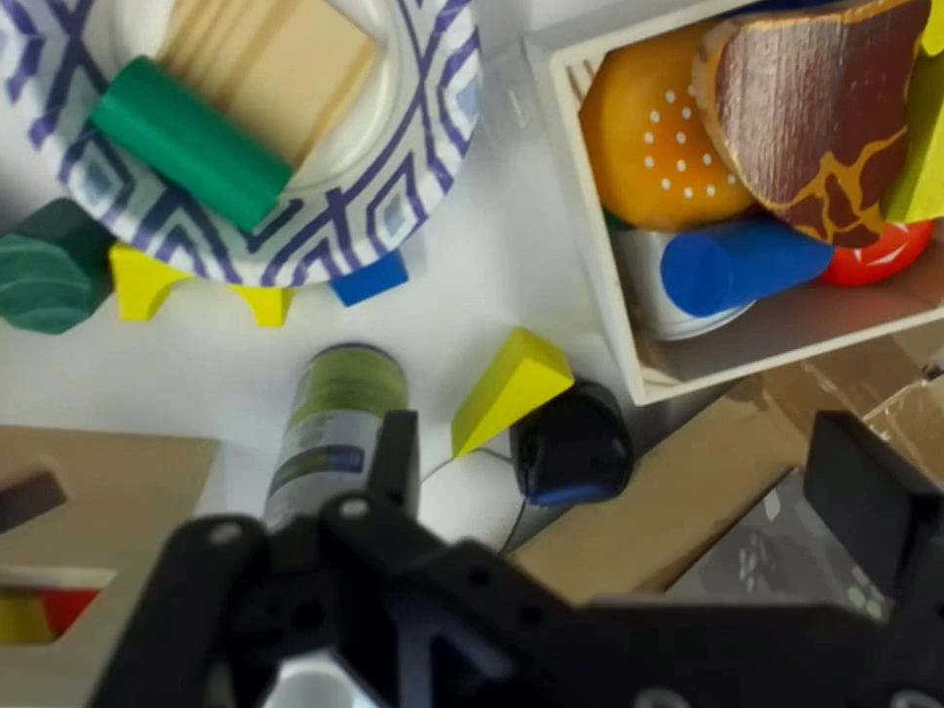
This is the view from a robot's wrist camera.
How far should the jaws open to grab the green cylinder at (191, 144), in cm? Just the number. 2.9
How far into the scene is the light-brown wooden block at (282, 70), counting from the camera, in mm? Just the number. 255
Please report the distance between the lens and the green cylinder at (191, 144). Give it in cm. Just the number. 24.1
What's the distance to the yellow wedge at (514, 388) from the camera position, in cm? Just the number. 29.2
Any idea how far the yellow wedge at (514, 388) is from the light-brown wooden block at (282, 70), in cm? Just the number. 14.7
